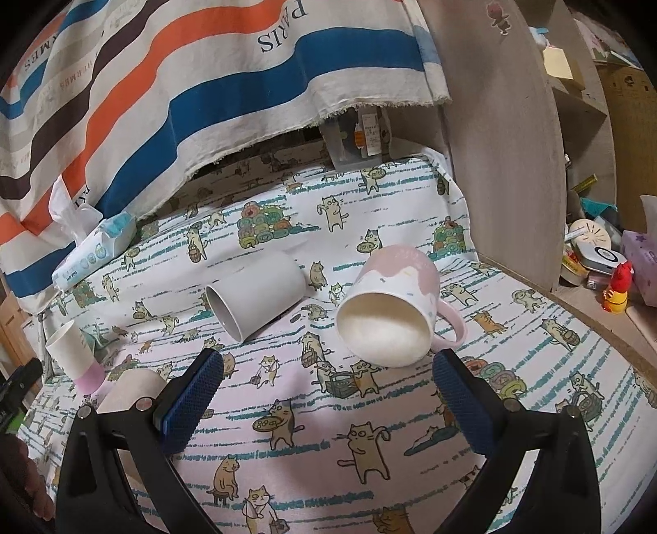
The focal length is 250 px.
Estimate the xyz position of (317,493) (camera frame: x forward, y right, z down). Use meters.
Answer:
(0.117, -0.007, 0.138)

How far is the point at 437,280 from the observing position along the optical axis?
0.221m

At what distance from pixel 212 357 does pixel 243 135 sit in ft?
0.944

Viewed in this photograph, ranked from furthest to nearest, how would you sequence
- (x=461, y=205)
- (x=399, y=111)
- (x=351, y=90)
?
(x=399, y=111) → (x=461, y=205) → (x=351, y=90)

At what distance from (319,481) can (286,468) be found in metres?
0.027

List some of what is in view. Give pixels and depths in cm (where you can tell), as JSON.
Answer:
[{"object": "pink mug", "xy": [394, 304]}, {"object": "grey cup", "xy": [257, 294], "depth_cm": 27.9}]

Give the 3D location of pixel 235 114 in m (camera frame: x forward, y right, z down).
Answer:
(0.258, -0.119, -0.207)

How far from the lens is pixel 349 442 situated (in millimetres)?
152

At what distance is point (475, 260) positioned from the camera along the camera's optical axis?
35.2 cm

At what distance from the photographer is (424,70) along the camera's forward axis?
23.9cm

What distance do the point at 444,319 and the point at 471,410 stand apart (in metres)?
0.191

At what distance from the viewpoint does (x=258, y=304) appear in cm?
28.0

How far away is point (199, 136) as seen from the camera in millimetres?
245

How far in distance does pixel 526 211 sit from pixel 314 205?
0.277 m

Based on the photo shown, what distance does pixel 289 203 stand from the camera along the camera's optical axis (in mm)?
328

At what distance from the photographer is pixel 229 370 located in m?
0.253

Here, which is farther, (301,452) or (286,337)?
(286,337)

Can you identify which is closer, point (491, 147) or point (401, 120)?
point (491, 147)
